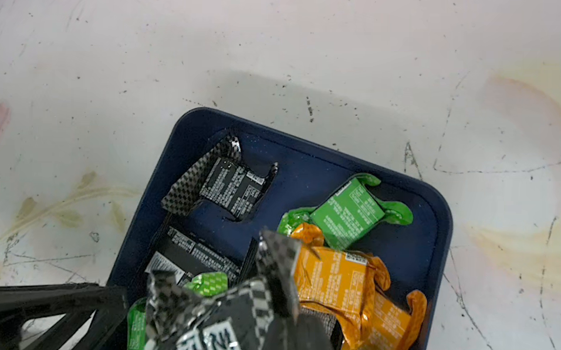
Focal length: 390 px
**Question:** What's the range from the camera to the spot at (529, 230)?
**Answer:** About 0.267 m from the camera.

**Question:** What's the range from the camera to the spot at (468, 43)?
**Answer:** About 0.292 m from the camera.

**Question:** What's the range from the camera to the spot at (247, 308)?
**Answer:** About 0.114 m from the camera.

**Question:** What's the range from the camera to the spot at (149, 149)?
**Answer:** About 0.333 m from the camera.

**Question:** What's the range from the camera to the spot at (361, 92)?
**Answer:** About 0.304 m from the camera.

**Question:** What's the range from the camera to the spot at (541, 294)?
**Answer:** About 0.261 m from the camera.

